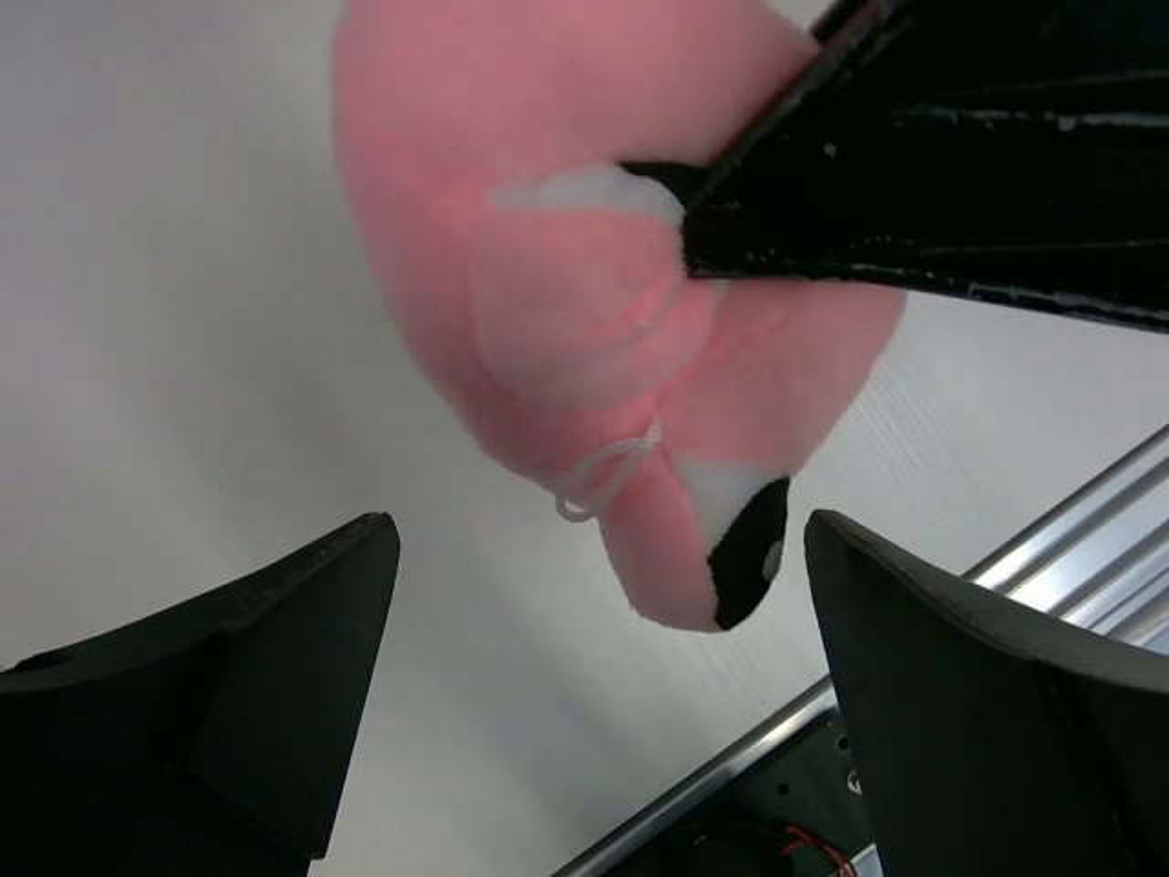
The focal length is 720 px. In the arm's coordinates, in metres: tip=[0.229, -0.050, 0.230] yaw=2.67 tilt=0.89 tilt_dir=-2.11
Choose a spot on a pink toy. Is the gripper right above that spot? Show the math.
Pink toy: at (663, 397)
Where the gripper would land: (598, 531)
Offset right in the picture ≈ 0.010 m
Offset up in the picture ≈ 0.025 m
Picture right, in the arm's axes = (cos(yaw), sin(yaw)) = (cos(2.67), sin(2.67)) = (-0.891, 0.454)
Picture up, in the arm's axes = (-sin(yaw), cos(yaw)) = (-0.454, -0.891)
Move = offset right * picture right + offset up * picture up = 0.010 * (-0.891, 0.454) + 0.025 * (-0.454, -0.891) = (-0.020, -0.018) m
New position = tip + move = (0.229, -0.050) + (-0.020, -0.018) = (0.209, -0.068) m
Length of the move = sqrt((-0.020)^2 + (-0.018)^2) = 0.027 m
Lined up (within 0.02 m)? 0.027 >= 0.02, so no
